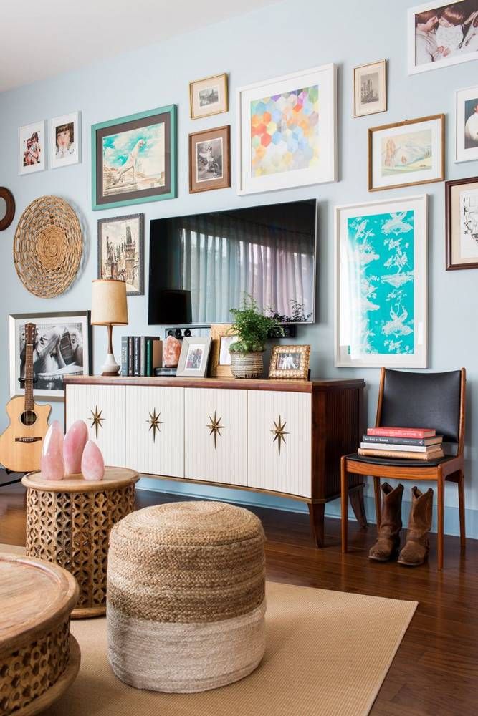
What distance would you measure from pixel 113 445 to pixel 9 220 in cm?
231

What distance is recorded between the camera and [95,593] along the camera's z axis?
2125mm

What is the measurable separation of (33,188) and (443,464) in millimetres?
3699

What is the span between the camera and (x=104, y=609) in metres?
2.11

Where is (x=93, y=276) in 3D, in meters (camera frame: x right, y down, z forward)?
(-1.02, -0.57, 4.52)

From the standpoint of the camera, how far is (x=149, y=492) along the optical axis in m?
4.16

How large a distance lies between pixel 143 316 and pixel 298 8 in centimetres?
203

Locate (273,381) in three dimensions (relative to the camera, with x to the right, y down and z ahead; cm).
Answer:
(16, 11, 307)

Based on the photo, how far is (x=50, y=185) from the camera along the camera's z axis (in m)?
4.78

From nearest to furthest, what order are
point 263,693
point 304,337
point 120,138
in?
point 263,693, point 304,337, point 120,138

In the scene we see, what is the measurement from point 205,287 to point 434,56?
1713 mm

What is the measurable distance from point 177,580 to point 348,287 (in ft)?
7.14

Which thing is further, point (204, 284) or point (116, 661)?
point (204, 284)

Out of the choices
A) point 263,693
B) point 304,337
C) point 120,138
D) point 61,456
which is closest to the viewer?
point 263,693

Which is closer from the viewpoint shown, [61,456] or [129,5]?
[61,456]

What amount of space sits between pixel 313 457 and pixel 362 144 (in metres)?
1.67

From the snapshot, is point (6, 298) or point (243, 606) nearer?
point (243, 606)

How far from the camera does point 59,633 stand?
1440 mm

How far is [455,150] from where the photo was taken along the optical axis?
10.2 feet

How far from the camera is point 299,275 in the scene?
3490 mm

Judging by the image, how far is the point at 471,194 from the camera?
3.06 meters

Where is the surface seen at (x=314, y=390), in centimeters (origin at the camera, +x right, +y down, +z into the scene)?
(34, 15, 291)

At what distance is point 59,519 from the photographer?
211cm
